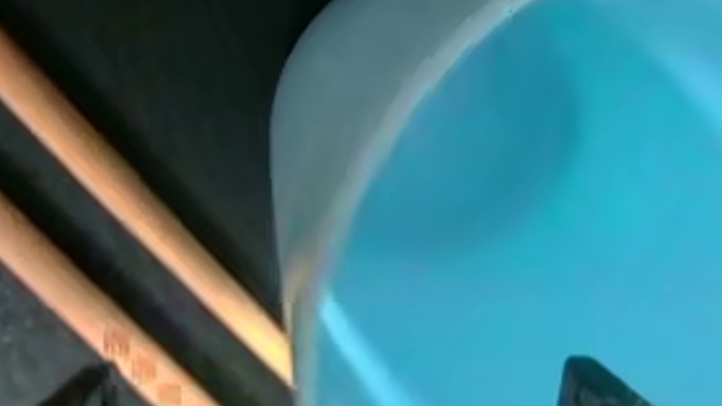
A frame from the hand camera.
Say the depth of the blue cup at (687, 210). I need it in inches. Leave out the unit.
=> 5.1
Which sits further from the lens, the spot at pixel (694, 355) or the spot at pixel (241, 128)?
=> spot at pixel (241, 128)
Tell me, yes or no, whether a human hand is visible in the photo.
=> No, none is visible.
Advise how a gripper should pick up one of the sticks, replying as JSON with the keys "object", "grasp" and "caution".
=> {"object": "wooden stick", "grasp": "close the jaws across its narrow width, away from the end near the container", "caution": "avoid catching the neighbouring stick or bumping the container"}
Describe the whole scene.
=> A container with a pale, rounded rim and a bright blue interior fills much of the right side. To its left, two light wooden sticks lie diagonally on a dark surface. Dark gripper tips show along the bottom edge.
